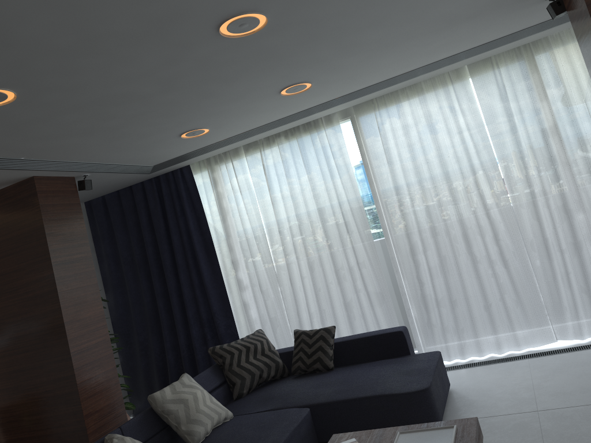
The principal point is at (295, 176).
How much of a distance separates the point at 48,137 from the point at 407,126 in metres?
3.04

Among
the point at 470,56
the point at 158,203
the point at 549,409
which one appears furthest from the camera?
the point at 158,203

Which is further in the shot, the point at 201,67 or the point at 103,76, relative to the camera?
the point at 201,67

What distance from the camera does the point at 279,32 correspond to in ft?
9.07

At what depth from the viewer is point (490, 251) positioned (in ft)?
14.9

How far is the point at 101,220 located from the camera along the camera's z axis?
608cm

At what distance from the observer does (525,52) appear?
14.7 ft

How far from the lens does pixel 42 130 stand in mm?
3299

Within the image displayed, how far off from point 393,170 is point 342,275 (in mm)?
1174

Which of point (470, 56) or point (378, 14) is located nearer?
point (378, 14)

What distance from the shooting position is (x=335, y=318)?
201 inches

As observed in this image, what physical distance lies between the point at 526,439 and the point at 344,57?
8.49ft

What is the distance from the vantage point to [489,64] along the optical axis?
459 cm

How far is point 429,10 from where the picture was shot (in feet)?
10.00

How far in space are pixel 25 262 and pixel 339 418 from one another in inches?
114

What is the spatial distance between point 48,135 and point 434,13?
262cm

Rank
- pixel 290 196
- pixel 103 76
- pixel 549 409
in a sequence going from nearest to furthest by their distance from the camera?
pixel 103 76 → pixel 549 409 → pixel 290 196

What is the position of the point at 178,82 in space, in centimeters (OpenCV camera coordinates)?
(-71, -57, 311)

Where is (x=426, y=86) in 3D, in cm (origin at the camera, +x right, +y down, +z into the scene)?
(123, -85, 480)

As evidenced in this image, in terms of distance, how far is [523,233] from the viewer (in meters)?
4.44

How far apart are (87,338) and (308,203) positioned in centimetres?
238

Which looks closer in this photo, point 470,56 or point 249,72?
point 249,72

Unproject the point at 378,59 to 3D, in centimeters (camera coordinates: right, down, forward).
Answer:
(61, -85, 373)
